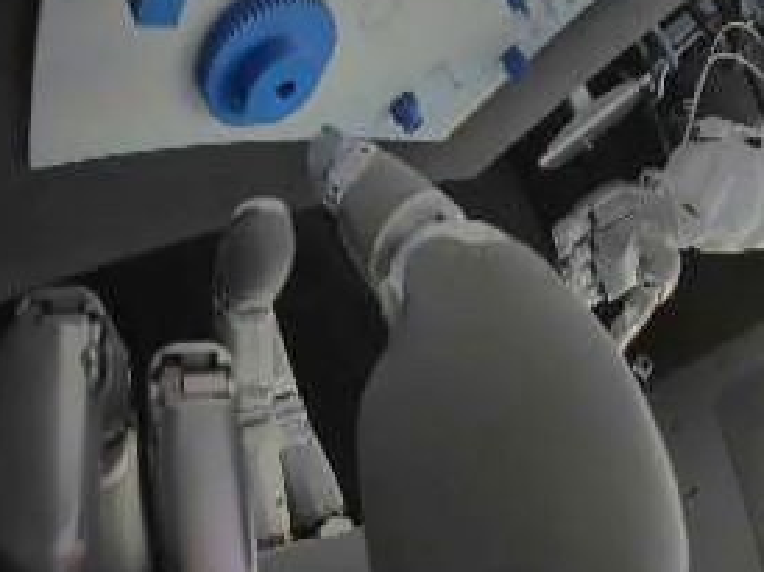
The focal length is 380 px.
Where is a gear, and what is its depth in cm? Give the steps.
Position in the image: (266, 51)
Edges: (209, 112), (320, 1)
Size in pixels = sqrt((320 - 209)^2 + (112 - 1)^2) = 157 px
Actual size ≈ 5.5 cm
Depth = focal length * actual size / size in pixels = 380 * 5.5 / 157 = 13.3 cm
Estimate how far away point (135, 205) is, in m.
0.19
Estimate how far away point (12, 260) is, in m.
0.15
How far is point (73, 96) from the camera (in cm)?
10.3
